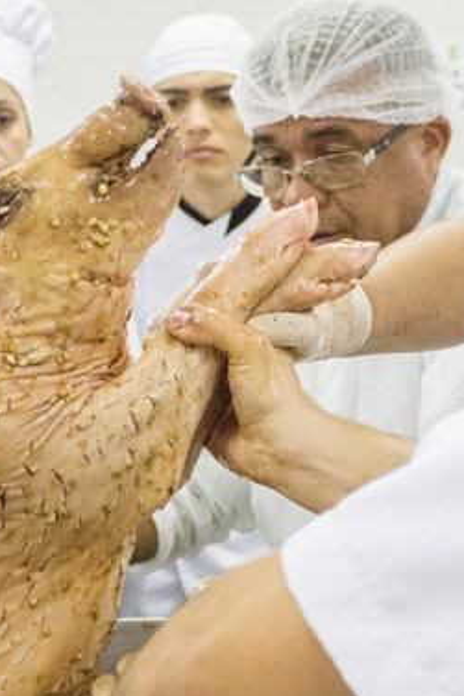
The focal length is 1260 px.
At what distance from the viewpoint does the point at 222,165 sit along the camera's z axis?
279cm

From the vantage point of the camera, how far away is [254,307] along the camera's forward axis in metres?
1.05

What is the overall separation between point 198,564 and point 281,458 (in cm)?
127

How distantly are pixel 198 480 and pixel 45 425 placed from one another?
866mm

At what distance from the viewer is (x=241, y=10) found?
323 centimetres

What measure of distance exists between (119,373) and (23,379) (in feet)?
0.33

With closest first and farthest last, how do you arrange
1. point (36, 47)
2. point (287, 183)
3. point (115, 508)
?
point (115, 508) → point (287, 183) → point (36, 47)

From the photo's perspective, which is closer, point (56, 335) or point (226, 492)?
point (56, 335)

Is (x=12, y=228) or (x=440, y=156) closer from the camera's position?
(x=12, y=228)

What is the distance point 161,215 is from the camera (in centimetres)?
104

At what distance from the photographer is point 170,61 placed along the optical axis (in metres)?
2.85

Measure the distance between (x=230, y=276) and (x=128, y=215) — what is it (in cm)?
10

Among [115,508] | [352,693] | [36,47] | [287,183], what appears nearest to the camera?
[352,693]

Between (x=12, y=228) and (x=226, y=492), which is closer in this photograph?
(x=12, y=228)

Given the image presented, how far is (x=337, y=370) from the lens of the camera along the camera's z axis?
1.86 metres

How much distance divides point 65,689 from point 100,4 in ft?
8.31

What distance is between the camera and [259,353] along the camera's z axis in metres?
1.02

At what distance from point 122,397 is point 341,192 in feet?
2.84

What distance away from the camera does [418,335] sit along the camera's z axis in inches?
49.2

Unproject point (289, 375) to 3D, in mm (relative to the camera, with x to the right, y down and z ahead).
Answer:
(48, 23, 1043)

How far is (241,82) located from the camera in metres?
1.89

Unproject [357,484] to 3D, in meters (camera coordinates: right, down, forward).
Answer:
(0.10, 0.11, 1.01)

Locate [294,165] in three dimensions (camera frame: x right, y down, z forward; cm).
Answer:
(9, -27, 184)
